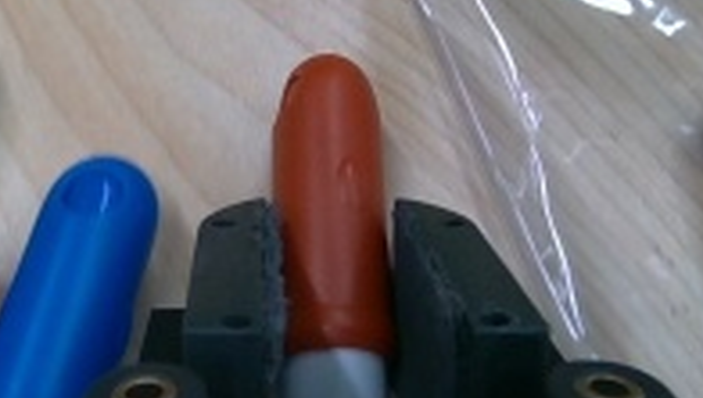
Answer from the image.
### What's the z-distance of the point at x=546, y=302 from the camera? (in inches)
It's about 4.7 in away.

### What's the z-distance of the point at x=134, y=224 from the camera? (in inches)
It's about 4.1 in away.

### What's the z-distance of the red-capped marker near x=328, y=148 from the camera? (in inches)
It's about 3.9 in away.

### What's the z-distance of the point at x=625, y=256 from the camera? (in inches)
It's about 4.9 in away.

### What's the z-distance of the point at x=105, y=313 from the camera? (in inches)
It's about 3.8 in away.

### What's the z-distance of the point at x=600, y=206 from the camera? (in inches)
It's about 5.0 in away.

